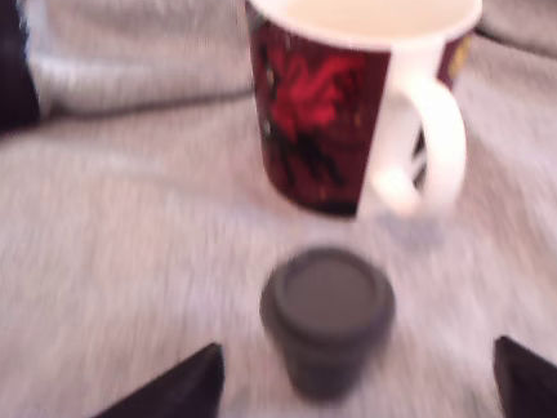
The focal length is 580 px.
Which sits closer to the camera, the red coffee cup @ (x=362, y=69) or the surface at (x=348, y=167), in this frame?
The red coffee cup @ (x=362, y=69).
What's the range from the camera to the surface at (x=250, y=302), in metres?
0.182 metres.
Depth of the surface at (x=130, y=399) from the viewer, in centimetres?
10.5 centimetres.
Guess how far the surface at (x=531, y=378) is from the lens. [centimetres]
10.4 centimetres.
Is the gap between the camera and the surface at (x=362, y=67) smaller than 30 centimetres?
Yes.
